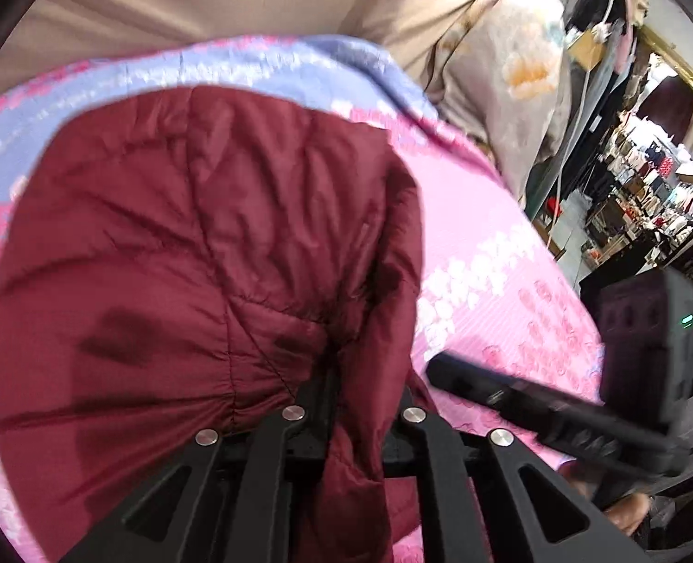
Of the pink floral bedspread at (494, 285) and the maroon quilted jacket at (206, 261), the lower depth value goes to the maroon quilted jacket.
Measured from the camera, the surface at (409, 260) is 117 millimetres away.
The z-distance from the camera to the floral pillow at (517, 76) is 397 millimetres.
